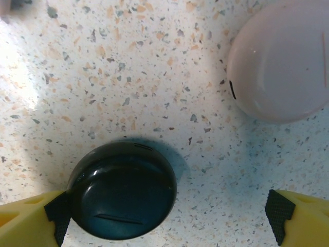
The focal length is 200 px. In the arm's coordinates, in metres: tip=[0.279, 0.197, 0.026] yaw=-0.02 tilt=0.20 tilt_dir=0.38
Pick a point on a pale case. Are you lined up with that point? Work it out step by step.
Pale case: at (280, 62)
Spot straight below the gripper: (168, 200)
Gap right in the image ≈ 0.043 m
Gap up in the image ≈ 0.060 m
Image right, in the arm's axes = (cos(yaw), sin(yaw)) = (cos(-0.02), sin(-0.02)) = (1.000, -0.020)
Image up, in the arm's axes = (-sin(yaw), cos(yaw)) = (0.020, 1.000)
Move = gap right × image right + gap up × image up = 0.043 × (1.000, -0.020) + 0.060 × (0.020, 1.000) = (0.044, 0.059) m
New position = tip + move = (0.279, 0.197) + (0.044, 0.059) = (0.323, 0.256) m
Distance to move = √(0.044² + 0.059²) = 0.074 m
Lined up (within 0.02 m)? 0.074 ≥ 0.02, so no
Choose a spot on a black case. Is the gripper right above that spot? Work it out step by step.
Black case: at (122, 190)
Spot straight below the gripper: (168, 200)
Gap right in the image ≈ -0.019 m
Gap up in the image ≈ 0.011 m
Image right, in the arm's axes = (cos(yaw), sin(yaw)) = (cos(-0.02), sin(-0.02)) = (1.000, -0.020)
Image up, in the arm's axes = (-sin(yaw), cos(yaw)) = (0.020, 1.000)
Move = gap right × image right + gap up × image up = -0.019 × (1.000, -0.020) + 0.011 × (0.020, 1.000) = (-0.019, 0.011) m
New position = tip + move = (0.279, 0.197) + (-0.019, 0.011) = (0.260, 0.208) m
Distance to move = √((-0.019)² + 0.011²) = 0.022 m
Lined up (within 0.02 m)? 0.022 ≥ 0.02, so no
